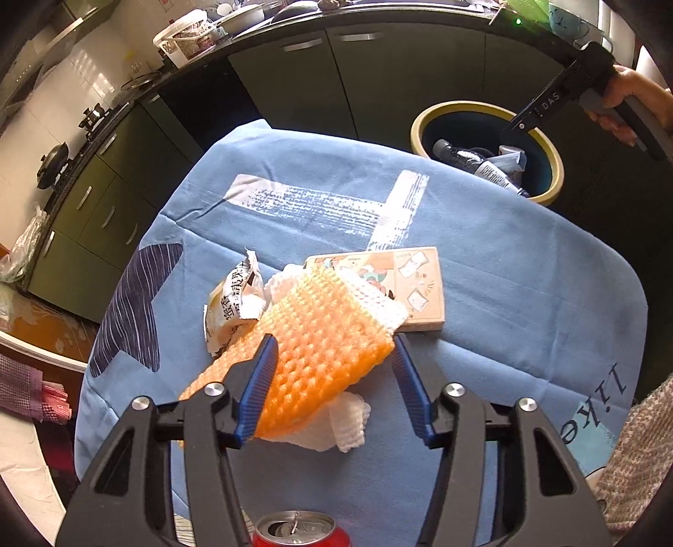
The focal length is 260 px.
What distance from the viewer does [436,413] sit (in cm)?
6.7

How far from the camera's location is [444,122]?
33.6 centimetres

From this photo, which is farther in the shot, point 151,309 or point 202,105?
point 202,105

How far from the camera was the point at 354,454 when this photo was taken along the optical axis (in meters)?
0.146

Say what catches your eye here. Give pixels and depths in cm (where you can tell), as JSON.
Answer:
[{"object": "bin", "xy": [421, 126], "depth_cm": 31.2}, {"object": "flat box", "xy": [416, 286], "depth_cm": 16.6}, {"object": "torn wrapper", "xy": [236, 303], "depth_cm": 15.6}, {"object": "red can", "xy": [294, 532]}, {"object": "orange foam net", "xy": [319, 336]}]

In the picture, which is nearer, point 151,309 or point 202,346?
point 202,346

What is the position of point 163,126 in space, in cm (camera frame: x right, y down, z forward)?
(-102.6, -90.6, 111.0)

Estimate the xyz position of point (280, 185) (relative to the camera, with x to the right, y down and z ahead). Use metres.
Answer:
(-0.055, -0.095, 0.254)

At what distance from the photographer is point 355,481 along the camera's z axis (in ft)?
0.451

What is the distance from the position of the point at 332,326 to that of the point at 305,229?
0.424 ft

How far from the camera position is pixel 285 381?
110 mm

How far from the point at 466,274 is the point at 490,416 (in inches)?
5.07

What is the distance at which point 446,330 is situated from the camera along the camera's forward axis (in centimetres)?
16.4

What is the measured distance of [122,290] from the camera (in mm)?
240

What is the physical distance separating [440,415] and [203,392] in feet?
0.246

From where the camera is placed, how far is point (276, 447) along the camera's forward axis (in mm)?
160

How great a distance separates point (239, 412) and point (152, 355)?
228 mm

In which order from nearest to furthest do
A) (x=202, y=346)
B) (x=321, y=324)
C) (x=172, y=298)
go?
(x=321, y=324)
(x=202, y=346)
(x=172, y=298)
